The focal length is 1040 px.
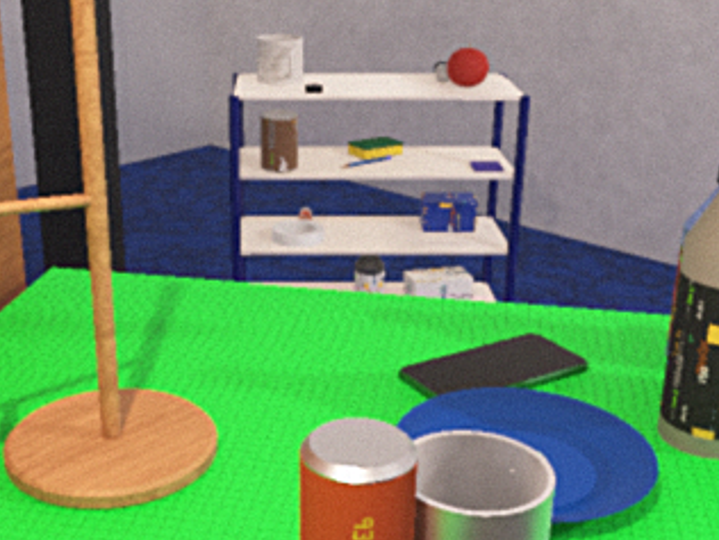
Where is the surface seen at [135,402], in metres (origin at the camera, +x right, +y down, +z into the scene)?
(-0.162, 0.096, 0.746)

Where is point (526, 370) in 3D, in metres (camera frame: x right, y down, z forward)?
(0.131, 0.079, 0.828)

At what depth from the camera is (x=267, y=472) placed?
690 mm

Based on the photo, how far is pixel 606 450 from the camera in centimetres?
71.4

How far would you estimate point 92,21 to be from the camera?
60.1 centimetres

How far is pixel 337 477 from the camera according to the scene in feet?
1.463

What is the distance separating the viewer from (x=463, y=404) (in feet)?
2.484

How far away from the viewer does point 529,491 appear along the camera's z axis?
53.6 cm

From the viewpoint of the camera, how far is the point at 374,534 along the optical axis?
455mm

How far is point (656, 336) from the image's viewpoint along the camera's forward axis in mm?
918

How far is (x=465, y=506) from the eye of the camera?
1.838ft
